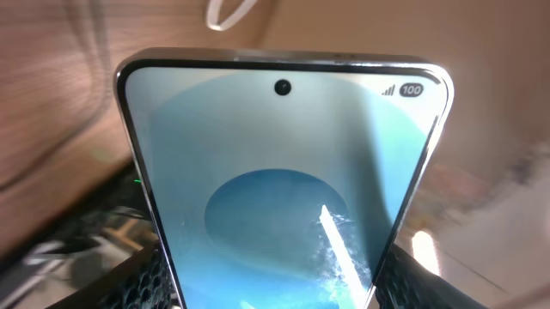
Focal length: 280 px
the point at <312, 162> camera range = 6.7 centimetres
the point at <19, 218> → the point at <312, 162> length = 38.2 centimetres
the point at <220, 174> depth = 6.9 centimetres
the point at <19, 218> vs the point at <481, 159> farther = The point at <481, 159>
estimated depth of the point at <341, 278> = 8.8 centimetres
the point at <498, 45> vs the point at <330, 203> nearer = The point at <330, 203>
